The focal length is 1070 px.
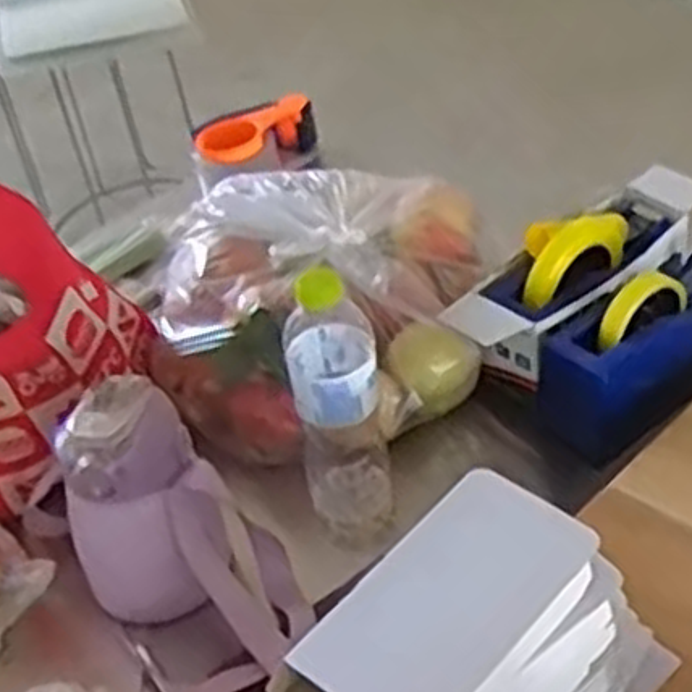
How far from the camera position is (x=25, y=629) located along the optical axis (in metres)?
0.847

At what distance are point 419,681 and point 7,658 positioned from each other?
436 millimetres

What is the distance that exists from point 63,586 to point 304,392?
0.866 feet

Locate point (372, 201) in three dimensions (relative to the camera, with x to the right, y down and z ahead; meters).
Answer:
(0.025, -0.132, 0.979)

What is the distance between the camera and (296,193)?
3.241 ft

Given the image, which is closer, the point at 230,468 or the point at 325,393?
the point at 325,393

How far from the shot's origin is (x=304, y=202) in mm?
984

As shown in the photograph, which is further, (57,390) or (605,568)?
(57,390)

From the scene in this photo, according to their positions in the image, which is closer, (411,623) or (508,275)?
(411,623)

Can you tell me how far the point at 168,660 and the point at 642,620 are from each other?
364 mm

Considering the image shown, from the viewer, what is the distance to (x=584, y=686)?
58.6 centimetres

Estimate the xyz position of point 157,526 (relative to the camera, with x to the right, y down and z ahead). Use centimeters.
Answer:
(-13.2, 12.8, 77.0)

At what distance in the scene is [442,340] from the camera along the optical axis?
897mm

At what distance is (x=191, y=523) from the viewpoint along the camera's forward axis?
0.780m

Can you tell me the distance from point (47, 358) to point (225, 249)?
0.592 feet

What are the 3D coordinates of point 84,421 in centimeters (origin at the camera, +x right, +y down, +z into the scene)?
(-17.2, 5.0, 72.6)

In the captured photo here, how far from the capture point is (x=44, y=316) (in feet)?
2.808

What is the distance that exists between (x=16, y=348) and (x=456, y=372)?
13.84 inches

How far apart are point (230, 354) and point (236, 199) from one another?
6.21 inches

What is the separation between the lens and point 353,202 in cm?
100.2

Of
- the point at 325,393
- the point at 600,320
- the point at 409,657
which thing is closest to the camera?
the point at 409,657

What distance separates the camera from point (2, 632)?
0.837 meters

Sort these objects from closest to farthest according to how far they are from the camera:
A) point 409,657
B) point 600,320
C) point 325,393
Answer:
point 409,657, point 325,393, point 600,320
